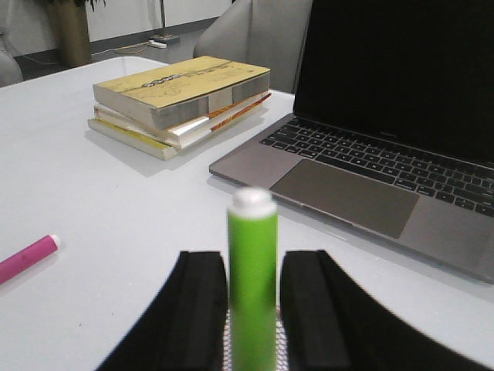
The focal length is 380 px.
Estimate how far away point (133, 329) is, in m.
0.080
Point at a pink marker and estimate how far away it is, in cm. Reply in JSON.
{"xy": [29, 255], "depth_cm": 31.4}
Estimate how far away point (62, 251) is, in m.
0.337
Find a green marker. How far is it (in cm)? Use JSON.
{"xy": [252, 216], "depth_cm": 10.5}
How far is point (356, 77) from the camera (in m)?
0.524
